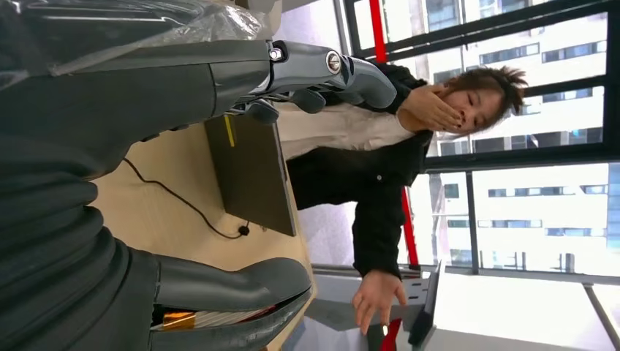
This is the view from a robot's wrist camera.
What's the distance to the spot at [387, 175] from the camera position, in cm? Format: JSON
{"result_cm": 94.1}

